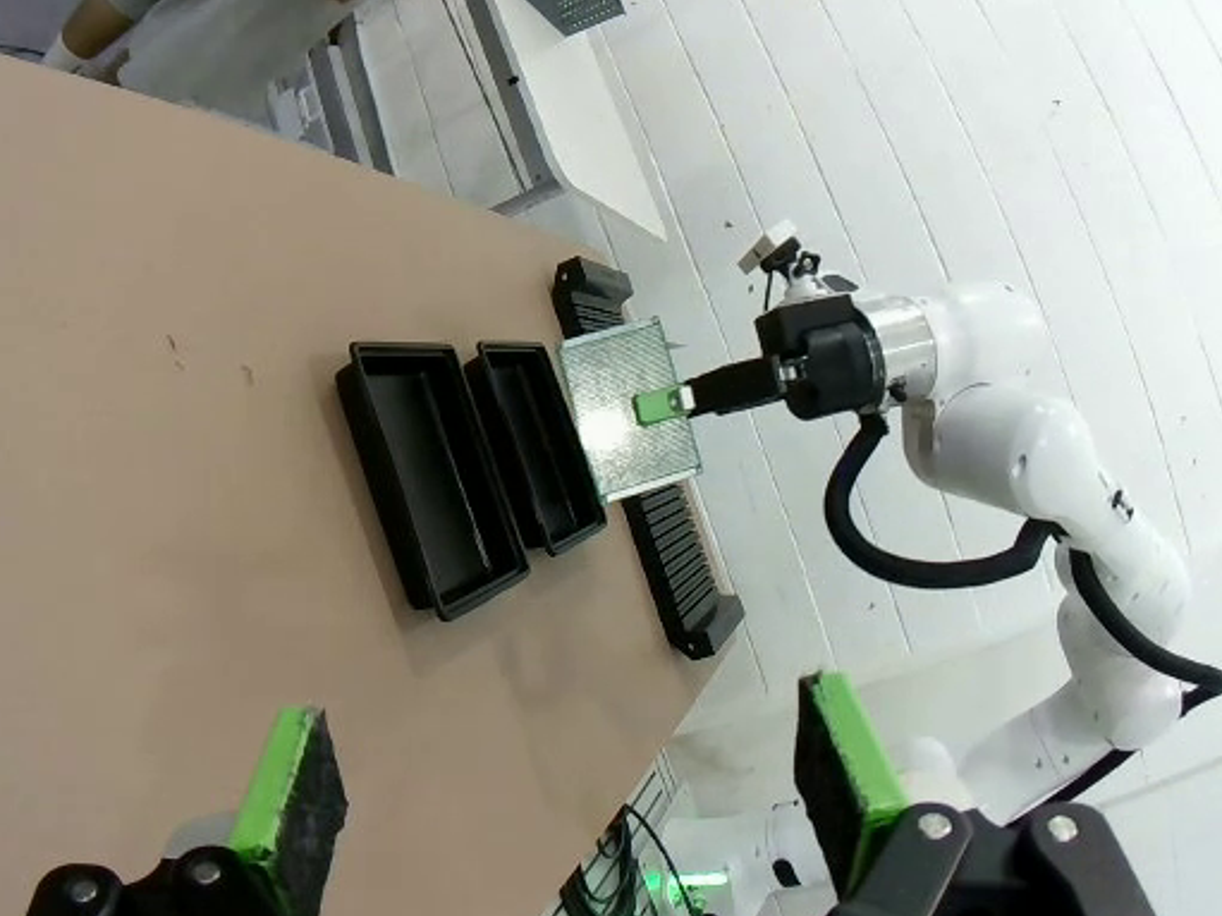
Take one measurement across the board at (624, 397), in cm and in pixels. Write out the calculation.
Real size ≈ 11.6 cm
Opposite edges: (606, 331), (651, 490)
Apparent size = √((651 - 606)² + (490 - 331)²) = 165 px
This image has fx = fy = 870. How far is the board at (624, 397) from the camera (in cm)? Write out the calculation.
Depth = focal length · real size / apparent size = 870 · 11.6 / 165 = 61.2 cm
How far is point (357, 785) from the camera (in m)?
0.446
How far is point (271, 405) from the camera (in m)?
0.492
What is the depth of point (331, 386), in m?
0.552
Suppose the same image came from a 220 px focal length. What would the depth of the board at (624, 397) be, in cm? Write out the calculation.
Depth = focal length · real size / apparent size = 220 · 11.6 / 165 = 15.5 cm
